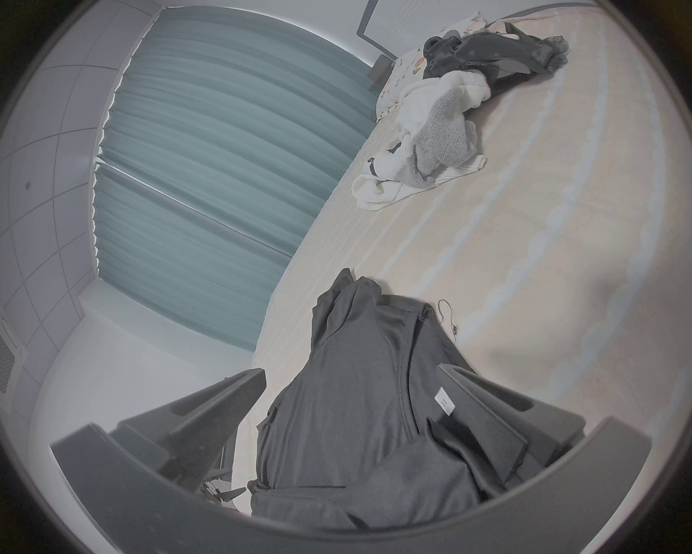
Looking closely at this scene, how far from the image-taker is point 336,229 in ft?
2.057

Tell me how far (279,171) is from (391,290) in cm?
146.3

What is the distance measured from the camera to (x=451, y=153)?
18.2cm

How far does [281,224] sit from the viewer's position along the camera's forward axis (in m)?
1.536

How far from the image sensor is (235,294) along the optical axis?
1.834 metres

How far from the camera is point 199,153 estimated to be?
1.071 metres

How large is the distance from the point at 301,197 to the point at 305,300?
1.150 m

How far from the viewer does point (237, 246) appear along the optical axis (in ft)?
5.152

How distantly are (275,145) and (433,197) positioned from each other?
1.440 meters

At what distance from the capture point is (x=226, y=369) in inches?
78.18

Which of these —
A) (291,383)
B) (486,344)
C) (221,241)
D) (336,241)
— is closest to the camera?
(486,344)

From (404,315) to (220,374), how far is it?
263.1cm

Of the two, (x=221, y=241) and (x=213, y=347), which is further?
(x=213, y=347)

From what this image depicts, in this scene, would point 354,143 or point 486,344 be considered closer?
point 486,344

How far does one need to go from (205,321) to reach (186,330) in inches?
14.67

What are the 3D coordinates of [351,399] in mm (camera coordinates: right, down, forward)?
(7, 156, 213)

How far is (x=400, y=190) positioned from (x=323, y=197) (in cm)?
127.8

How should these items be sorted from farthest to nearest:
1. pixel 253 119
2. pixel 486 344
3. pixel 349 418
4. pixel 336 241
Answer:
pixel 253 119
pixel 336 241
pixel 349 418
pixel 486 344

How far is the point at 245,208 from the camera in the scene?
140.1 cm

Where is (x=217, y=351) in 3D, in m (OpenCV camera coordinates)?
(-1.679, 0.976, 2.049)

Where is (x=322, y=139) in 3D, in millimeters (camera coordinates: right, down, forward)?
(-178, -1042, 1220)

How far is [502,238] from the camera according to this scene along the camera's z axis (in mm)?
138

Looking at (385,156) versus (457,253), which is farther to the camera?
(385,156)
